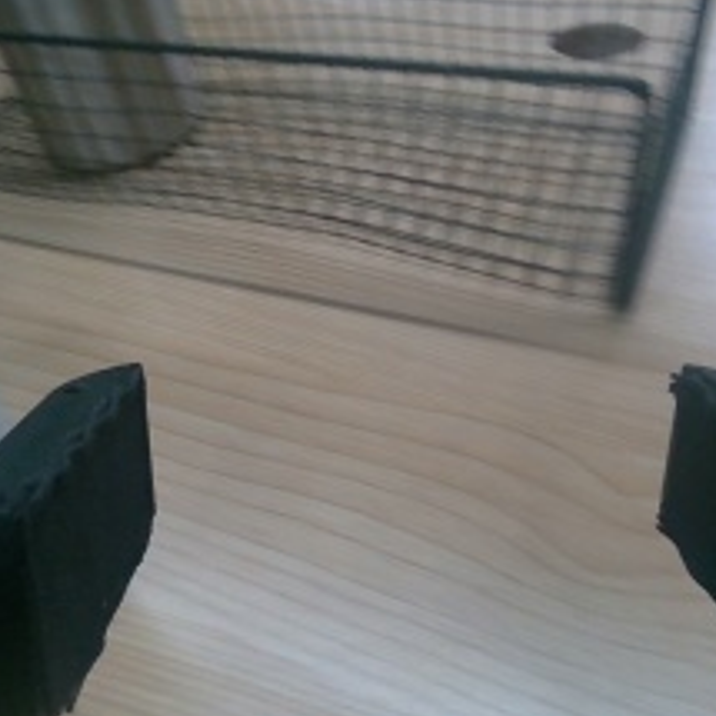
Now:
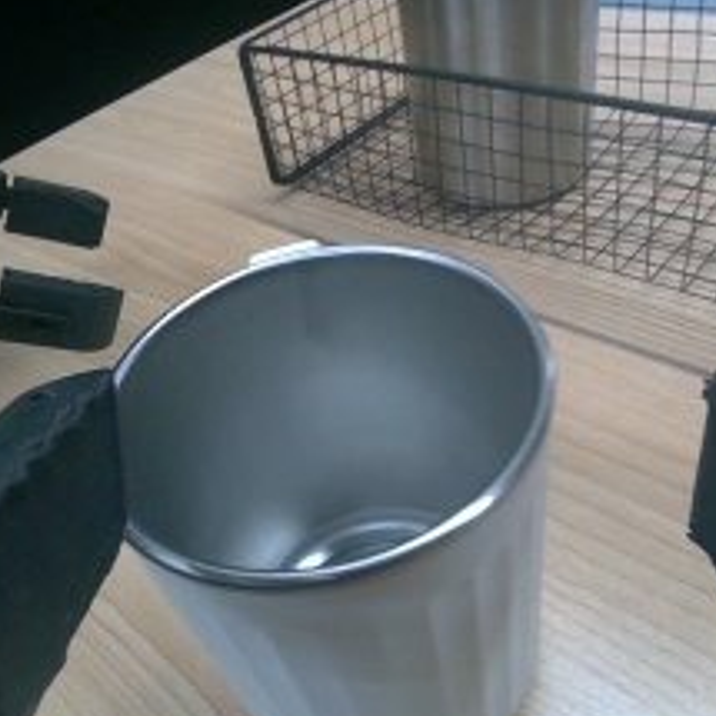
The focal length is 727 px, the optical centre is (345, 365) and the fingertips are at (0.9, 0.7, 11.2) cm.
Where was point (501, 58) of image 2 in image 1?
[74, 18]
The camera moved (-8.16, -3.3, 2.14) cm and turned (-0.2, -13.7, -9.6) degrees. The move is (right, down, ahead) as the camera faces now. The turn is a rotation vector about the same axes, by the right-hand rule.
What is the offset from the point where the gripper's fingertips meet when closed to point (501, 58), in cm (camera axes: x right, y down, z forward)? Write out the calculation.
In image 1: (74, 18)
Lens distortion: small
Without the rotation = (74, 18) rotated by (0.2, 13.7, 9.6) degrees = (316, 7)
Shift in x = 316 − 501 = -185 px
Pixels from centre = 316 − 345 = -29 px
Depth = (focal length × move right − pixels from centre × move ahead) / shift = (727 × (-8.16) − (-29) × 2.14) / (-185) = (-5932.32 − (-62.06)) / (-185) = -5870.26 / (-185) = 31.7 cm
Right of the camera = (x − centre x) × depth / focal length = (501 − 345) × 31.7 / 727 = 6.8 cm
Down from the camera = (y − centre y) × depth / focal length = (58 − 365) × 31.7 / 727 = -13.4 cm
From the fingertips = (right, down, depth) − fingertips = (6.8, -13.4, 31.7) − (0.9, 0.7, 11.2) = (5.9, -14.1, 20.5) cm
Would closing now pinch that exact spot? no
